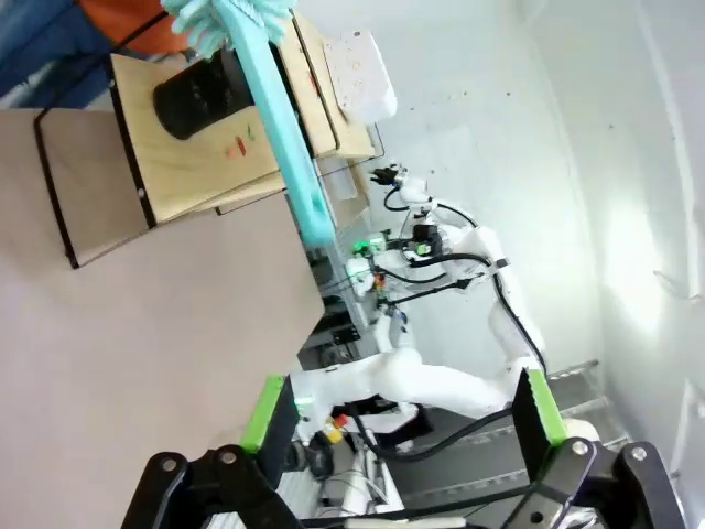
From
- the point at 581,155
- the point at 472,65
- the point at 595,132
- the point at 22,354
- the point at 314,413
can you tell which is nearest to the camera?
the point at 22,354

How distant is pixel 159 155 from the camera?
392 millimetres

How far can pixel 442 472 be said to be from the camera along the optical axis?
11.514ft

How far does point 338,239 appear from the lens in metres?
2.268

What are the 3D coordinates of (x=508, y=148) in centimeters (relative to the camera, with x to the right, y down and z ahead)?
(145.6, -115.0, 345.8)

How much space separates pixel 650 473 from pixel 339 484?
4.189ft

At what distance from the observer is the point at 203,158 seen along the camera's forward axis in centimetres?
48.3

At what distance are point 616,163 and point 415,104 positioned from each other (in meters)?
1.896

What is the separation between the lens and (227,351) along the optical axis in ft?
2.291

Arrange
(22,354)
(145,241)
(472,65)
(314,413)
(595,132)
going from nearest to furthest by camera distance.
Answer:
(22,354) < (145,241) < (314,413) < (595,132) < (472,65)

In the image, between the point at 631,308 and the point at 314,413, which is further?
the point at 631,308

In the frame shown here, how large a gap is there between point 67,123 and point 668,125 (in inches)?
98.87

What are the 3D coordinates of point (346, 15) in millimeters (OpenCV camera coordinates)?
(-68, -2384, 3227)

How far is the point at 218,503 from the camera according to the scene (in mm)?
86

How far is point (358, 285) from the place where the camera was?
7.422ft

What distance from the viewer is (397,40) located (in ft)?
10.907

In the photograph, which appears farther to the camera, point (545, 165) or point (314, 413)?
point (545, 165)

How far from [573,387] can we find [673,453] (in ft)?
5.723

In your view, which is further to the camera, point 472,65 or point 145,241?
point 472,65

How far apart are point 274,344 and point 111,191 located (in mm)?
500

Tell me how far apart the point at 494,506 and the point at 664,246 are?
8.091ft

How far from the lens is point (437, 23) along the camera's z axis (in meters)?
3.198

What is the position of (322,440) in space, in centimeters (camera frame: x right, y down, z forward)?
(-10.3, 55.7, 123.1)
